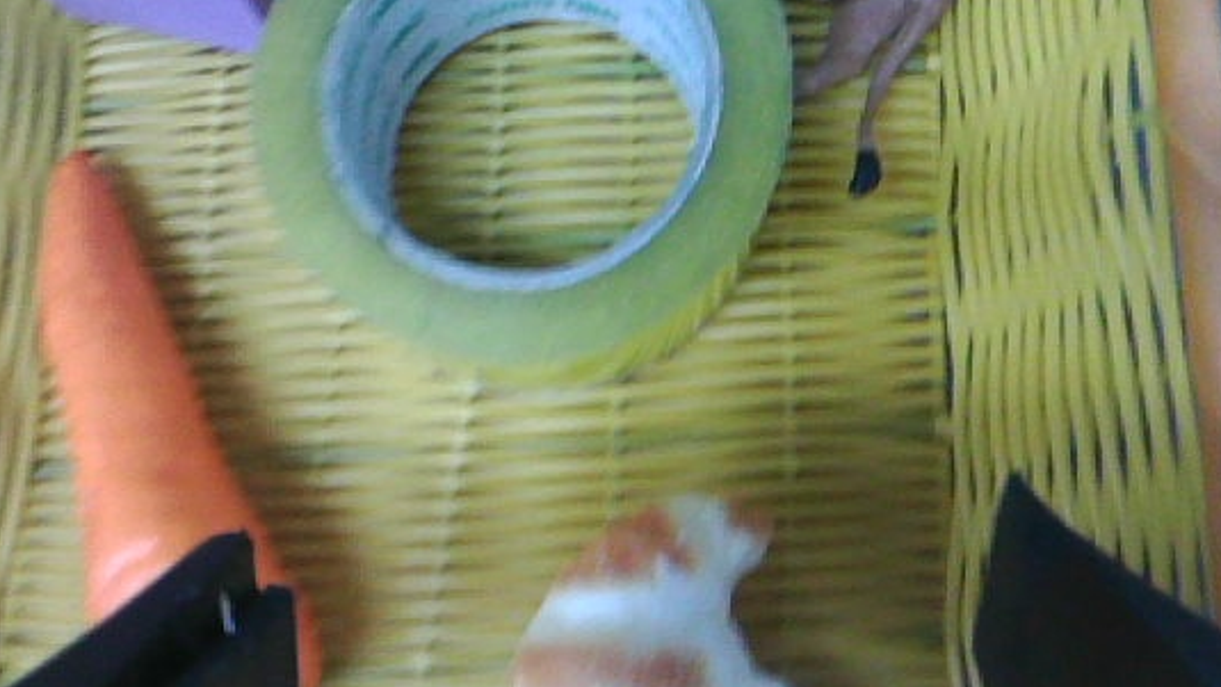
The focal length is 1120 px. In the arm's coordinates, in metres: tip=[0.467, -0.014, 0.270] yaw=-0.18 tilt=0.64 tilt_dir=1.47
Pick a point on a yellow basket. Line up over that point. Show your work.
Yellow basket: pixel (941, 336)
Spot straight below the gripper: (667, 613)
Error right in the image ~ 0.065 m
Error up in the image ~ 0.062 m
Image right, in the arm's axes = (cos(yaw), sin(yaw)) = (cos(-0.18), sin(-0.18)) = (0.984, -0.179)
Image up, in the arm's axes = (-sin(yaw), cos(yaw)) = (0.179, 0.984)
Move = error right * image right + error up * image up = 0.065 * (0.984, -0.179) + 0.062 * (0.179, 0.984) = (0.075, 0.049) m
Target = tip + move = (0.467, -0.014) + (0.075, 0.049) = (0.542, 0.035) m
Distance to move = sqrt(0.075**2 + 0.049**2) = 0.090 m
Lined up before moving (within 0.02 m)? 0.090 >= 0.02, so no
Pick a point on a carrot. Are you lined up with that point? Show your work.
Carrot: pixel (160, 491)
Spot straight below the gripper: (667, 613)
Error right in the image ~ -0.101 m
Error up in the image ~ 0.026 m
Image right, in the arm's axes = (cos(yaw), sin(yaw)) = (cos(-0.18), sin(-0.18)) = (0.984, -0.179)
Image up, in the arm's axes = (-sin(yaw), cos(yaw)) = (0.179, 0.984)
Move = error right * image right + error up * image up = -0.101 * (0.984, -0.179) + 0.026 * (0.179, 0.984) = (-0.095, 0.044) m
Target = tip + move = (0.467, -0.014) + (-0.095, 0.044) = (0.372, 0.030) m
Distance to move = sqrt((-0.095)**2 + 0.044**2) = 0.105 m
Lined up (within 0.02 m)? 0.105 >= 0.02, so no
